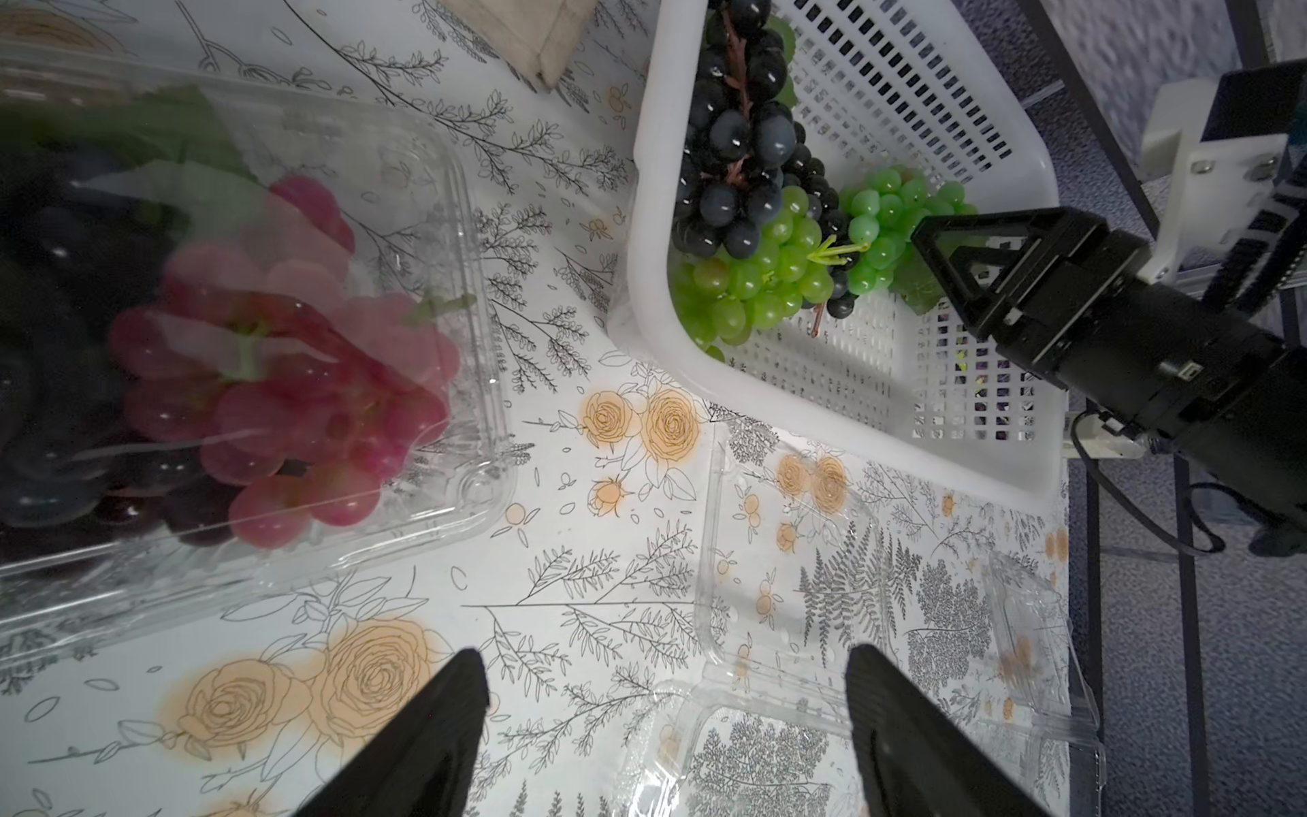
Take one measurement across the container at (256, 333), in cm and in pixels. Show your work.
True span ≈ 17.8 cm
Opposite edges: (256, 84), (256, 596)
Span in the image = 596 - 84 = 512 px
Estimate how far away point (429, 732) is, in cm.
7.3
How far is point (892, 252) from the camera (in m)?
0.298
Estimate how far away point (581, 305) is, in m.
0.241
